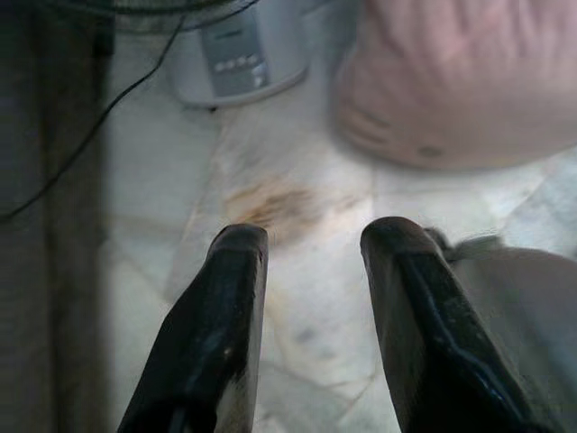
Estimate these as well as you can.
So how far away from us is the spot at pixel (418,214) in this picture (centimeters)? Roughly is fine.
Answer:
About 61 cm.
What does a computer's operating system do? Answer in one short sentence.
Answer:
It manages the computer's hardware and lets other programs run.
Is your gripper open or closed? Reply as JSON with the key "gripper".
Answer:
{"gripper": "open"}
How far apart, point to point, are the spot at pixel (453,122) and the spot at pixel (374,93) (centimeters)? Roughly is fine.
Answer:
About 9 cm.
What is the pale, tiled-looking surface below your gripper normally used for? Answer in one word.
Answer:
Walking
In the actual world, the floor located at (306,271) is how far from the spot at pixel (377,65) (centimeters)? Roughly is fine.
Answer:
About 36 cm.
Camera distance of the floor located at (306,271) (centimeters)? Roughly is fine.
Answer:
About 63 cm.
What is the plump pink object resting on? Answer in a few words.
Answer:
On the marble-like floor
